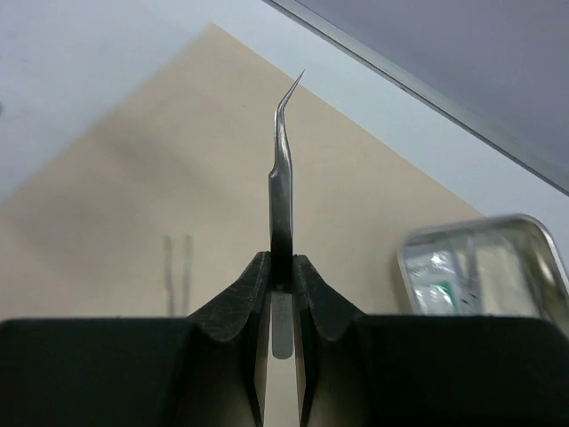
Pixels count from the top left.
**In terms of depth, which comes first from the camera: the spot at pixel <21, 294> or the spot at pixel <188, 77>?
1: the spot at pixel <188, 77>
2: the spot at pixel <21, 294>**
2

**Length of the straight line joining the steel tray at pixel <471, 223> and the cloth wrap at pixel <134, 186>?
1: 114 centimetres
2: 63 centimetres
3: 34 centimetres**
3

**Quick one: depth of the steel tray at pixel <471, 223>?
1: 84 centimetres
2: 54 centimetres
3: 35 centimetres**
3

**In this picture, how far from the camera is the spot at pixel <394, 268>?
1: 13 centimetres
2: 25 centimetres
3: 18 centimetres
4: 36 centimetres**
4

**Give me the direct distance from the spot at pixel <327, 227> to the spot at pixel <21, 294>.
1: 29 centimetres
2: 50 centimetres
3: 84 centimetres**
1

